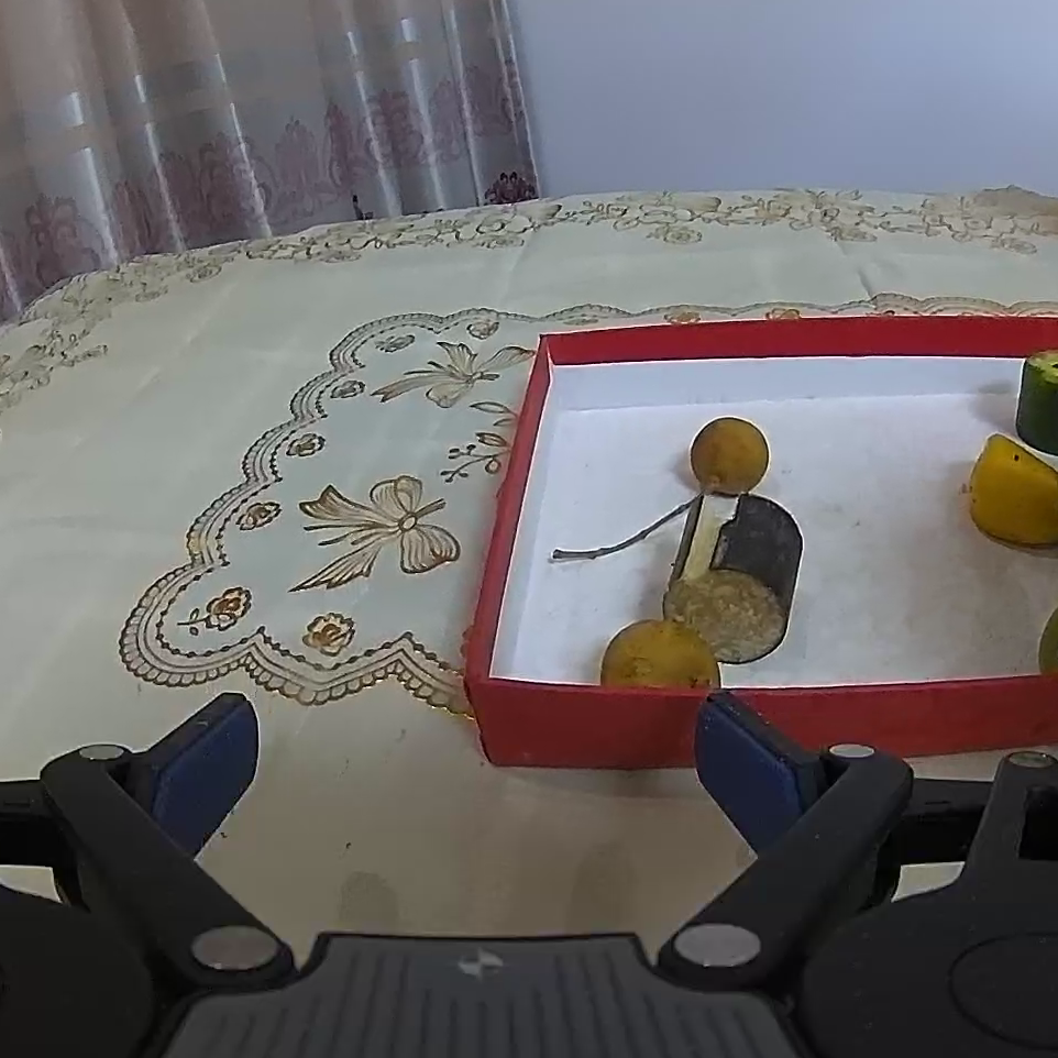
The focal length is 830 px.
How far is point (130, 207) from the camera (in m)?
0.852
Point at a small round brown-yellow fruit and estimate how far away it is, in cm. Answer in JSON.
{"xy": [652, 652], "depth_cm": 19.2}
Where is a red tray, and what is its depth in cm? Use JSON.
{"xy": [530, 722], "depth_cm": 18.9}
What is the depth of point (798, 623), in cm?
22.3
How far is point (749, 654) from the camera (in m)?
0.210
